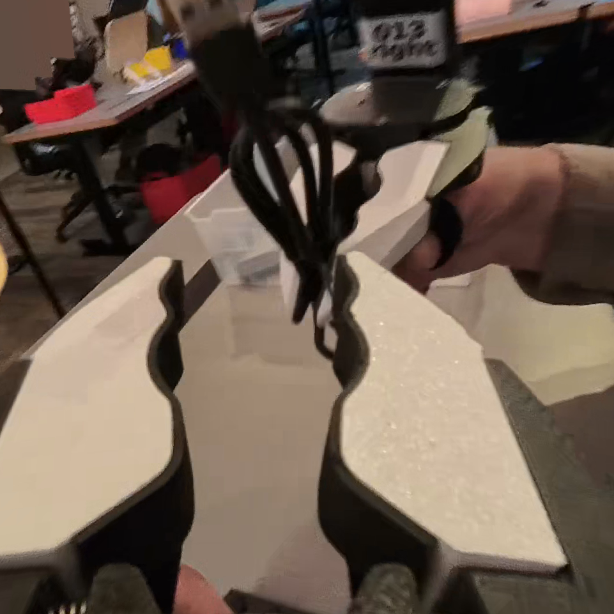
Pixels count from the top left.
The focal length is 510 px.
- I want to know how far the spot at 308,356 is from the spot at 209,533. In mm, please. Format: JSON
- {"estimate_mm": 177}
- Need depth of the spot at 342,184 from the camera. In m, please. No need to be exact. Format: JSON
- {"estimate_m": 0.23}
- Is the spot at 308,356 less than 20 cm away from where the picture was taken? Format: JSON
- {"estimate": false}
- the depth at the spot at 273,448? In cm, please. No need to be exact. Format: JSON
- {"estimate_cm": 38}
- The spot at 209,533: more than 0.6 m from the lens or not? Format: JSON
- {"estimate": false}
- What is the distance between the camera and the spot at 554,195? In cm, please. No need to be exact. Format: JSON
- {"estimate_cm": 31}
